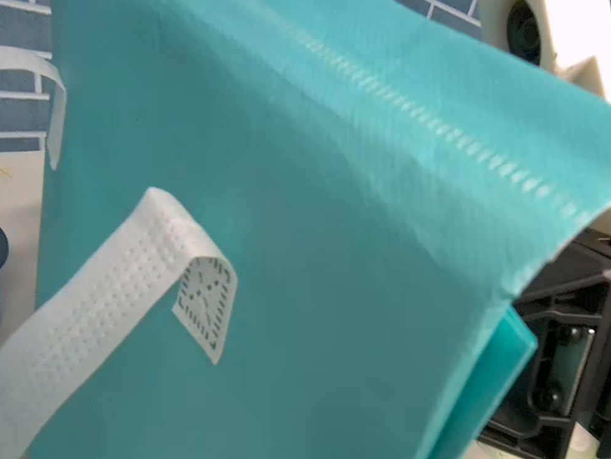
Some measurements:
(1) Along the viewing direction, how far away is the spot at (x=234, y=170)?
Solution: Approx. 10.2cm.
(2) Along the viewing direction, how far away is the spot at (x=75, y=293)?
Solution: Approx. 11.9cm.
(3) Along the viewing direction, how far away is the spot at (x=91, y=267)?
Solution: Approx. 11.7cm.
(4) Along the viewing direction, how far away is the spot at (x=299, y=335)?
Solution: Approx. 8.2cm.
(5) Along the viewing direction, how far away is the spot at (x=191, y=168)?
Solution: Approx. 11.5cm.
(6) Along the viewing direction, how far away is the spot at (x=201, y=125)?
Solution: Approx. 11.3cm.
